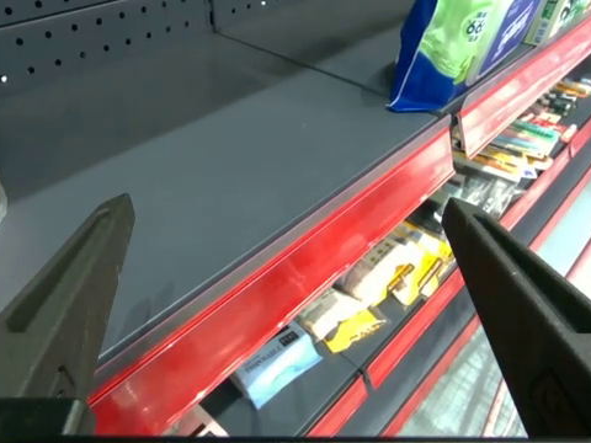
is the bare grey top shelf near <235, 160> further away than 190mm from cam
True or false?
true
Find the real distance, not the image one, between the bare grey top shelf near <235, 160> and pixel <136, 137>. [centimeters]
8.6cm
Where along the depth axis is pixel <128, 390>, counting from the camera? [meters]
0.174m
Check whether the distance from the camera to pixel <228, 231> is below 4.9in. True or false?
false
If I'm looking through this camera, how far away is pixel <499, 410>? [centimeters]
108.1cm
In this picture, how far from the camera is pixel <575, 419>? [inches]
3.1in
